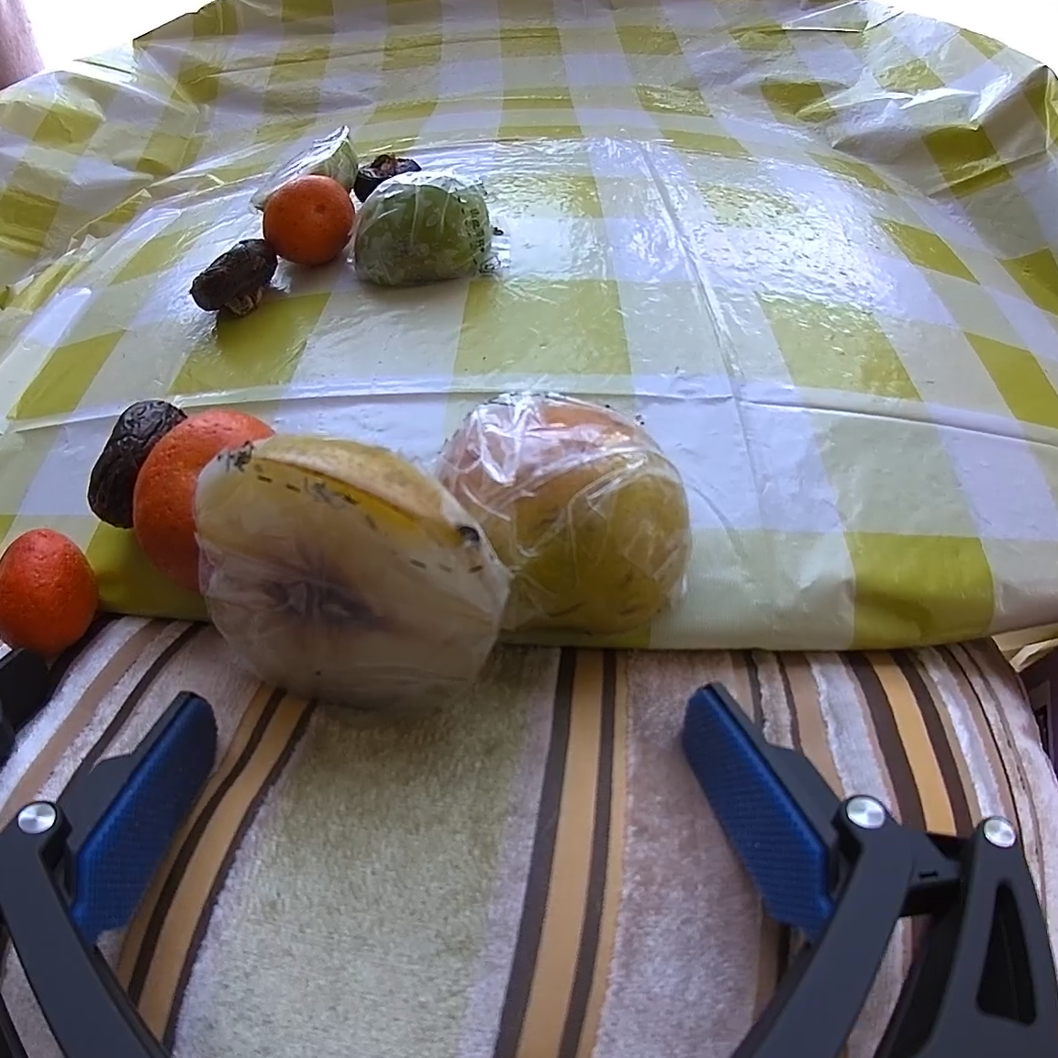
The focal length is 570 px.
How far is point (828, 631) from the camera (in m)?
0.117
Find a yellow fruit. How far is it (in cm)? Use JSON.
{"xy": [353, 583], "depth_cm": 9.4}
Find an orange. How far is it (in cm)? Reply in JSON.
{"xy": [42, 586], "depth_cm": 12.6}
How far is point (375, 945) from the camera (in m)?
0.072
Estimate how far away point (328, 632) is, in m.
0.102
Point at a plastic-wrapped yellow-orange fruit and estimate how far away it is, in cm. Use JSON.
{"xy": [578, 500], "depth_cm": 10.6}
